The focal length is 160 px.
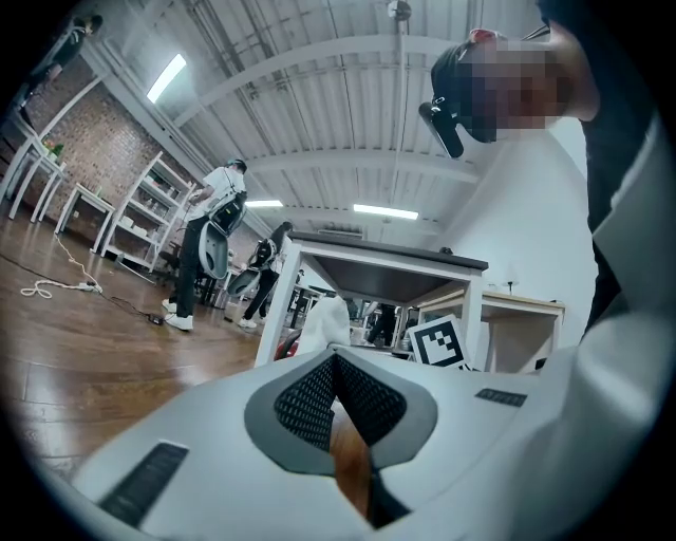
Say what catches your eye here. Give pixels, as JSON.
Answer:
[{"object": "desks", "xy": [370, 277]}, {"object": "cloth", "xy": [330, 321]}]

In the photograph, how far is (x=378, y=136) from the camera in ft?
6.62

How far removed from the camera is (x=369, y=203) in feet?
11.90

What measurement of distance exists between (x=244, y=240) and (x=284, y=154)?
3312 mm

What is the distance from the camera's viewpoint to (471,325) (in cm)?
43.6

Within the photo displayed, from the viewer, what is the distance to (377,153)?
220.8cm

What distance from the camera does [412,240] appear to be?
451.2cm

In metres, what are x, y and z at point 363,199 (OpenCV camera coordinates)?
(0.670, -1.599, 3.535)

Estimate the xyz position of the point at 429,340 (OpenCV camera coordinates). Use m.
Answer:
(0.116, 0.091, 0.171)

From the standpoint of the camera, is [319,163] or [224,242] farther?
[319,163]

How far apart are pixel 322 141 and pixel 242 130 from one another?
1.60 m

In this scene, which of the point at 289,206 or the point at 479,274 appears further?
the point at 289,206

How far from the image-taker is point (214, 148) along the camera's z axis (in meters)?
2.62

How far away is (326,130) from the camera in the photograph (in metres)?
2.10

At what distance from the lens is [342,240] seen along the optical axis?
2.019 ft

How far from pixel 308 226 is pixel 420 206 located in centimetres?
348.8

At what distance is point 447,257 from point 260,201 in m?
4.01

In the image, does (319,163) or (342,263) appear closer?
(342,263)
